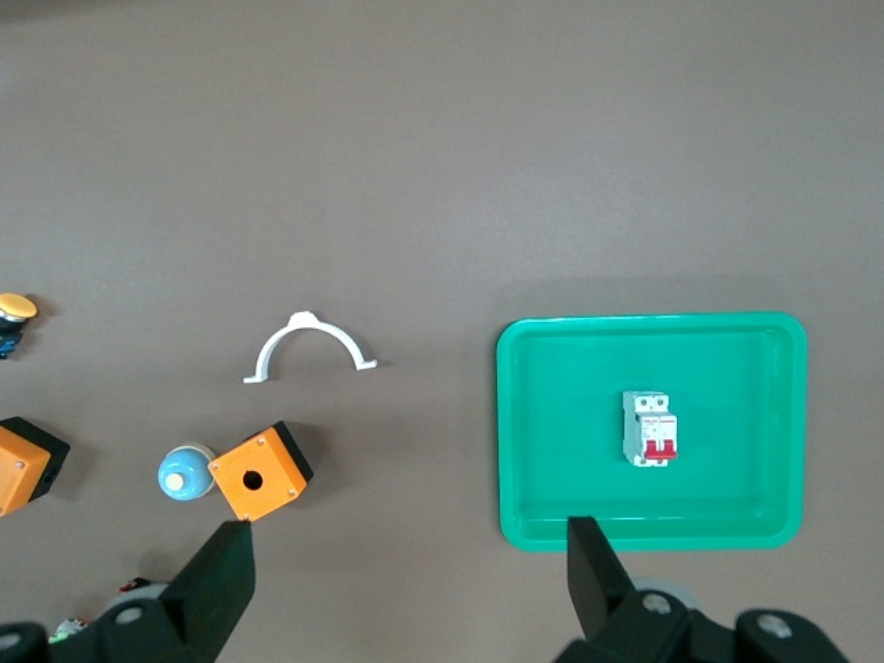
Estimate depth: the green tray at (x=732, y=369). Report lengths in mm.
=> approx. 599 mm
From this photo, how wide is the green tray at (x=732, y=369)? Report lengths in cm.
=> approx. 33.0 cm
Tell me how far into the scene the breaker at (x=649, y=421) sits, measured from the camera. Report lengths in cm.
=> approx. 54.6 cm
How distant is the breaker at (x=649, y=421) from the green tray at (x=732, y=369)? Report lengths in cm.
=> approx. 13.5 cm
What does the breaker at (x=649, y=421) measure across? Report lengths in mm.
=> approx. 56 mm
